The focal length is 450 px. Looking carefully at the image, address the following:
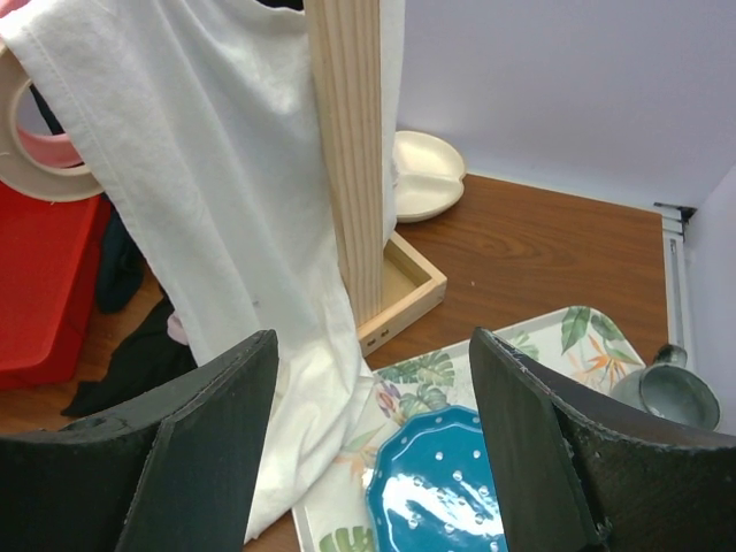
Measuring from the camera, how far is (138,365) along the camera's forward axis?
54.3cm

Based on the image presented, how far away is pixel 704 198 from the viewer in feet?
2.342

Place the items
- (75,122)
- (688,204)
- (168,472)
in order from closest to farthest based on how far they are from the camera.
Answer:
(168,472) → (75,122) → (688,204)

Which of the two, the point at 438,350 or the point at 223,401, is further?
the point at 438,350

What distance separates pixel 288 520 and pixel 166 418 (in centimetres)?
45.4

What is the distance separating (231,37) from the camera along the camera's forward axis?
0.823ft

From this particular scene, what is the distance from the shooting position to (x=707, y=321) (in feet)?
2.016

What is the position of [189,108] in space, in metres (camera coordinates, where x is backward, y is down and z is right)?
(-0.242, -0.094, -0.101)

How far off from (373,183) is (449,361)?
0.274 meters

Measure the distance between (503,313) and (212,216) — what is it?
0.436m

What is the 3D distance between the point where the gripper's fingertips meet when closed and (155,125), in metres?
0.165

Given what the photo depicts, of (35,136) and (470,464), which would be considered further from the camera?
(470,464)

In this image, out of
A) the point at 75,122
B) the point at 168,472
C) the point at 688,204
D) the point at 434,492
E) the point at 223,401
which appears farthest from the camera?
the point at 688,204

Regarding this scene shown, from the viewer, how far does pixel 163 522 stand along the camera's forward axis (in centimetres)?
7.1

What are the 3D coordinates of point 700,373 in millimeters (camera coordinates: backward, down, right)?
(-591, 119, 429)

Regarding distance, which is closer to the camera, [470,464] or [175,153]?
[175,153]

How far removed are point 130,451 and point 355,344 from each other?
43.2 cm

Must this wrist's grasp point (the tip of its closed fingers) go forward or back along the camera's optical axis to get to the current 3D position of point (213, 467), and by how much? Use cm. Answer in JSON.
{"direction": "back", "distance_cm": 6.0}

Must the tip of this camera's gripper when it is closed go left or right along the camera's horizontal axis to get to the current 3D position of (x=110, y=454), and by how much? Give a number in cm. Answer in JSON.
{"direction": "left", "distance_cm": 3.2}

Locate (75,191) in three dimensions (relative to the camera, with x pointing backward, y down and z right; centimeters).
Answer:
(-22.5, -4.6, -15.2)

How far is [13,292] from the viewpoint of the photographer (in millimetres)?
644

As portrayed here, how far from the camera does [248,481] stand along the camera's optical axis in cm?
11.5

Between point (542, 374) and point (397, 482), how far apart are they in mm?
421

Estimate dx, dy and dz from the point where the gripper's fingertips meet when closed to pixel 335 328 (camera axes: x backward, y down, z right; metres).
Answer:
(-0.338, 0.031, -0.044)

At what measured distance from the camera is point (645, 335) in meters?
0.594

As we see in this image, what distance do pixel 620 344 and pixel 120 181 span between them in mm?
578

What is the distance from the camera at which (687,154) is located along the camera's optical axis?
2.208ft
